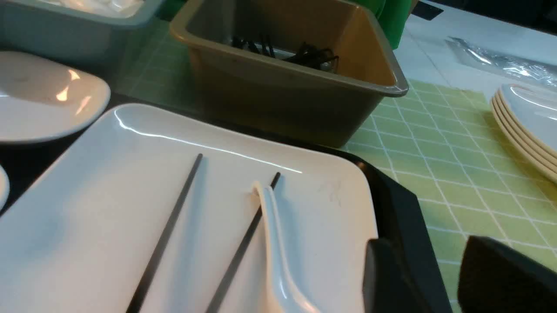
[request] Is pixel (125, 206) nearer than 22 cm to the camera or not?
[reply] nope
[request] how far apart pixel (503, 152) and pixel (534, 248)
I need it in cm. Just the number.
[reply] 18.0
[request] camera to pixel (503, 152) distance pls
I need it in cm. Just the number.
[reply] 51.1
[request] How far into the scene is pixel (533, 147), counting from the camera? I need it in cm. Just the number.
[reply] 47.5
[request] Estimate the distance between the camera and pixel (30, 256). I need it in cm. Just the number.
[reply] 23.6
